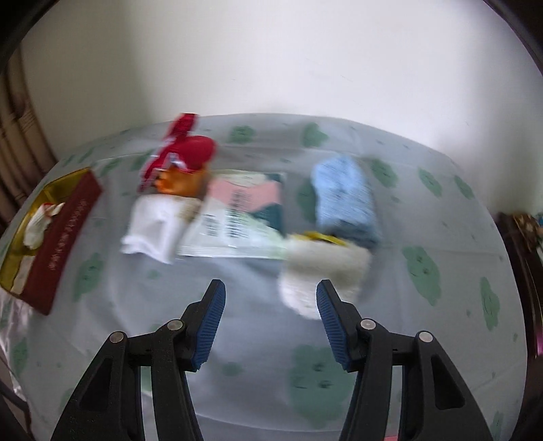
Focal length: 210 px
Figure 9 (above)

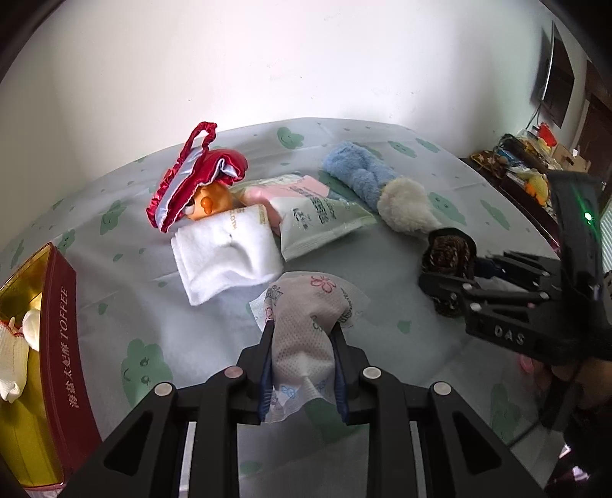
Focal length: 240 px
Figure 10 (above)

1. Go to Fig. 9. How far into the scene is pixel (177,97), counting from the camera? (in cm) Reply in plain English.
About 35.9 cm.
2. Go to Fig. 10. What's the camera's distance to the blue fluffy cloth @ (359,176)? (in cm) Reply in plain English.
It's 24.8 cm away.
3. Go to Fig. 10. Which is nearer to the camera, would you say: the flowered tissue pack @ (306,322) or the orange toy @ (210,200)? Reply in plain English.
The flowered tissue pack is closest.
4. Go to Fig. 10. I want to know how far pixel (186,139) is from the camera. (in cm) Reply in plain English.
Roughly 34.5 cm.
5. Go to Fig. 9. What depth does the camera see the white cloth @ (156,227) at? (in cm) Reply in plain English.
Close to 18.0 cm.
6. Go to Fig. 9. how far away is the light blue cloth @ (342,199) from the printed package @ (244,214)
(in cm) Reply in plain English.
They're about 9.0 cm apart.
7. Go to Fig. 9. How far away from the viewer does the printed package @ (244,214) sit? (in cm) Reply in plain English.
I'd say 17.1 cm.
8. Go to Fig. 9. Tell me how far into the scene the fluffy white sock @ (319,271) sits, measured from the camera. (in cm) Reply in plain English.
It's about 14.1 cm away.
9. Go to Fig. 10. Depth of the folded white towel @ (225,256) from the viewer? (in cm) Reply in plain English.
Approximately 16.6 cm.
